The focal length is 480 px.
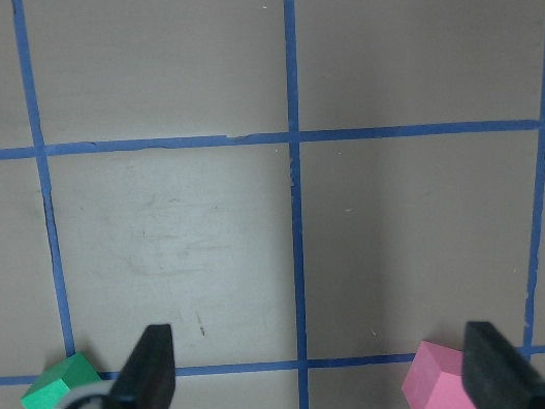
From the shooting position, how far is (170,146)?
18.10 inches

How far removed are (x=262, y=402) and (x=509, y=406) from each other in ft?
1.447

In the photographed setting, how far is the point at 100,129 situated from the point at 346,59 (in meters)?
0.237

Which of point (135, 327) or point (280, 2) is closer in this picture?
point (280, 2)

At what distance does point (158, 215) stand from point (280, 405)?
242 millimetres

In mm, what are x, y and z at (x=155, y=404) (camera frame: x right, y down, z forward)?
(-30, 52, 124)

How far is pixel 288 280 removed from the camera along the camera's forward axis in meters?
0.488

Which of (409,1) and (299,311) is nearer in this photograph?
(409,1)

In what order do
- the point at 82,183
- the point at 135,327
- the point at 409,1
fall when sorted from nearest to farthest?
the point at 409,1 → the point at 82,183 → the point at 135,327

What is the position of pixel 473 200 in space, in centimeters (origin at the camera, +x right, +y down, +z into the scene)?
(19.8, -0.4, 47.2)

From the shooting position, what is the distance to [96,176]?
465 mm

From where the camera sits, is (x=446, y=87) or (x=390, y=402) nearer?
(x=446, y=87)

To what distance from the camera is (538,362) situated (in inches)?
19.99

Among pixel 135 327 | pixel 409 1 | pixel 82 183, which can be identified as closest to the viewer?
pixel 409 1

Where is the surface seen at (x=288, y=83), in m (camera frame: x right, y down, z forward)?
(0.015, -0.112, 0.448)

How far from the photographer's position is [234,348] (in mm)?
503

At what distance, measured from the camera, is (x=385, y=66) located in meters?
0.446

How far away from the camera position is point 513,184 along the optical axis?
469 mm

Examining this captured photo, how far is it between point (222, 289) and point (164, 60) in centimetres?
22.7

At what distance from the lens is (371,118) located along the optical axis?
45.5cm

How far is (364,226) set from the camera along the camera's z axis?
47.7 cm

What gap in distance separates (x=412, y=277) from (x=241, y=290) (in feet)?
0.573

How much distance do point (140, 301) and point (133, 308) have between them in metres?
0.011
